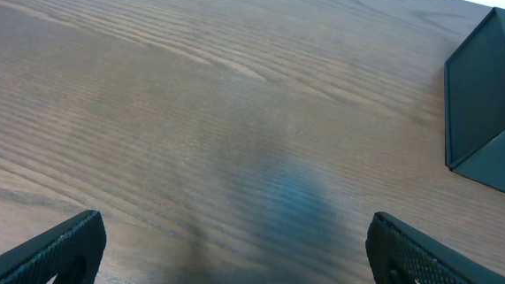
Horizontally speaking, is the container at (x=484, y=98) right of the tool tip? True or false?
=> true
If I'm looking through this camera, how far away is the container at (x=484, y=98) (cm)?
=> 25.9 centimetres
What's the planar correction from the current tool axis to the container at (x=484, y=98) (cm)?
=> right 22.8 centimetres, then down 2.0 centimetres
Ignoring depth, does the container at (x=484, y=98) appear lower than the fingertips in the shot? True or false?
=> false
